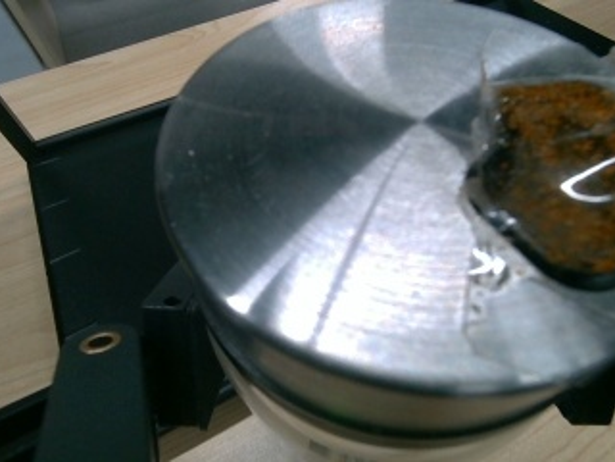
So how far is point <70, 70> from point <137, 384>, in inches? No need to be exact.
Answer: 15 inches
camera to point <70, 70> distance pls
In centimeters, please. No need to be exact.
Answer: 36 centimeters
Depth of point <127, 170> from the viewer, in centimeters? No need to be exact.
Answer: 26 centimeters
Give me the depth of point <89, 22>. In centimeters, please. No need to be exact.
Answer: 191 centimeters
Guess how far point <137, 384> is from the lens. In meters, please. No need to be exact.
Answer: 0.07 meters
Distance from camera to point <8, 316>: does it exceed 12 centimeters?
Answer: yes
